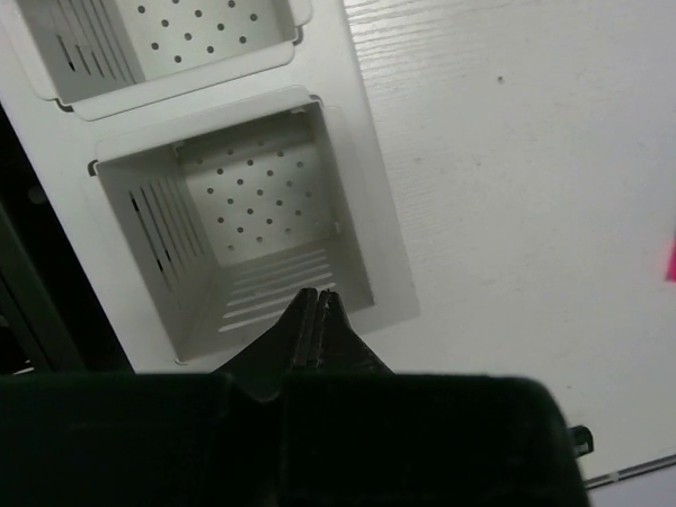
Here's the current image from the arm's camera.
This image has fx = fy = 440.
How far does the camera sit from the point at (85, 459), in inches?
Approx. 1.2 in
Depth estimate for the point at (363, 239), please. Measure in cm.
Approx. 15.7 cm
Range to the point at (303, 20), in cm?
Approx. 13.1 cm
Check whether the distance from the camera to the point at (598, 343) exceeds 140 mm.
Yes
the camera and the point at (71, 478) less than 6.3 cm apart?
Yes
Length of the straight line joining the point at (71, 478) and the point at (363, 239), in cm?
Approx. 13.1 cm
